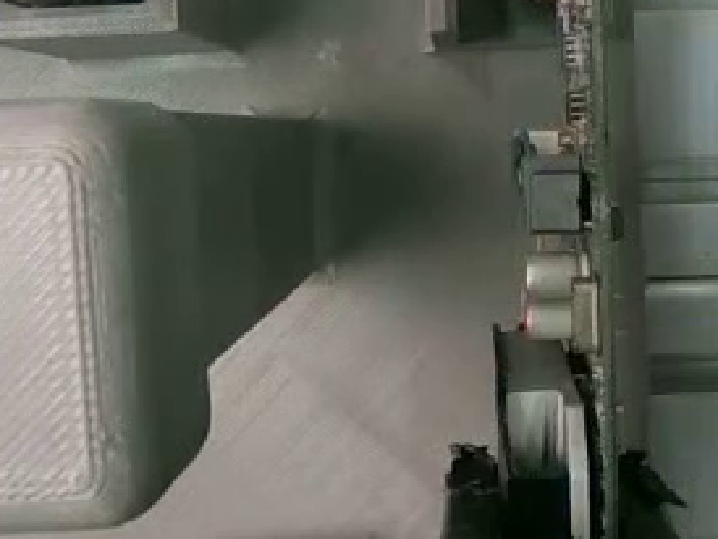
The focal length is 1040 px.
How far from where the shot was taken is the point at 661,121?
206 millimetres

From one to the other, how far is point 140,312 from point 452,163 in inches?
5.50

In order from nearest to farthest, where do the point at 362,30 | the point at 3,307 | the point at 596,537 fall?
the point at 3,307 < the point at 596,537 < the point at 362,30

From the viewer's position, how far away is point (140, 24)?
0.170m

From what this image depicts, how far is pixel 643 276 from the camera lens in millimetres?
210

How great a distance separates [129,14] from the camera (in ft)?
0.556

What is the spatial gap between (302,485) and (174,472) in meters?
0.142

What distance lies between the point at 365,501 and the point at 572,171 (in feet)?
0.329

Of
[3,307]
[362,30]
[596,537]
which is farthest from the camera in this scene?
[362,30]

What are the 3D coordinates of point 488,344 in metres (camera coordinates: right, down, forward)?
(0.027, 0.015, 0.212)

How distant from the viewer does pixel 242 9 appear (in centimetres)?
20.7

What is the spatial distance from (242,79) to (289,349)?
55 millimetres

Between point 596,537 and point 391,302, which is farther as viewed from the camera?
point 391,302

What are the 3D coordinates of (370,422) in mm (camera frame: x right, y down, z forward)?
(3, 31, 216)

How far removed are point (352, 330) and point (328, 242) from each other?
0.019 m

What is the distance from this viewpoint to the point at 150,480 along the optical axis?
0.250ft

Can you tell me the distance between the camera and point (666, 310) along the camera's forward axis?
8.32 inches

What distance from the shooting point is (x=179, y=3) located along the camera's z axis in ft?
0.560

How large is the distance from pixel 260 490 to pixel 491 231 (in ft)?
0.233

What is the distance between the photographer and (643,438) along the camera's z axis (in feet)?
0.706

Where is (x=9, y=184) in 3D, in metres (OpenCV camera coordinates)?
(-0.022, -0.006, 0.070)
